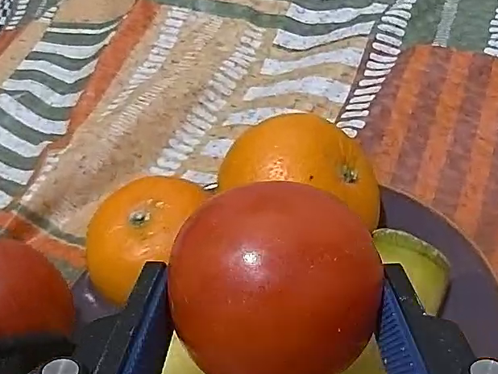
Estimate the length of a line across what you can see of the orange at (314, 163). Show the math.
Real size ≈ 5.8 cm
Endpoints: (234, 143), (377, 180)
Size in pixels = √((377 − 234)² + (180 − 143)²) = 148 px
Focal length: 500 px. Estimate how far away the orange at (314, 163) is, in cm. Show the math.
Depth = focal length × real size / size in pixels = 500 × 5.8 / 148 = 19.6 cm
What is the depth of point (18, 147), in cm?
34.3
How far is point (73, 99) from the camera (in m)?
0.340
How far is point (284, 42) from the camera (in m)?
0.336
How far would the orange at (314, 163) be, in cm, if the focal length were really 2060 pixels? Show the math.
Depth = focal length × real size / size in pixels = 2060 × 5.8 / 148 = 80.7 cm
